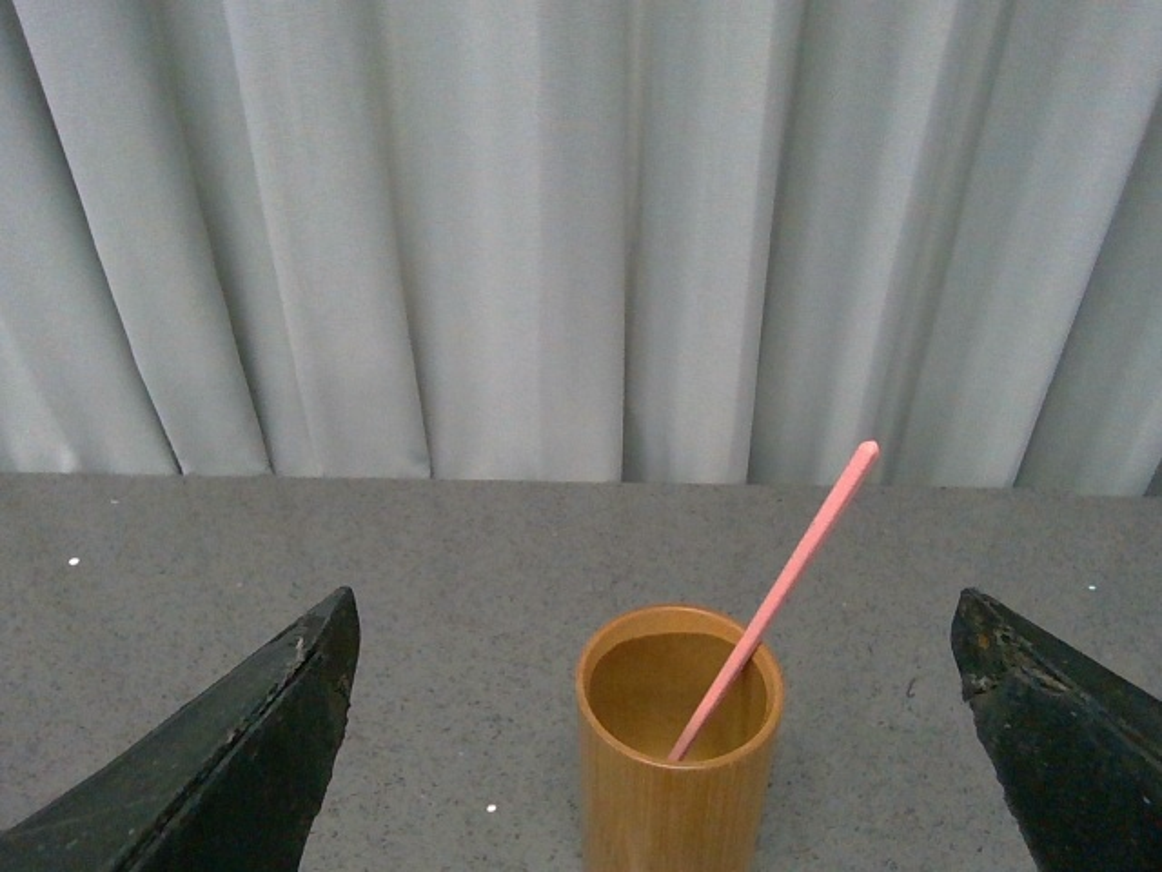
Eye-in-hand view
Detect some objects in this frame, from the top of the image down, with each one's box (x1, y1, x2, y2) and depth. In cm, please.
1. gray curtain: [0, 0, 1162, 494]; 55.9 cm
2. brown cup: [576, 605, 784, 872]; 33.3 cm

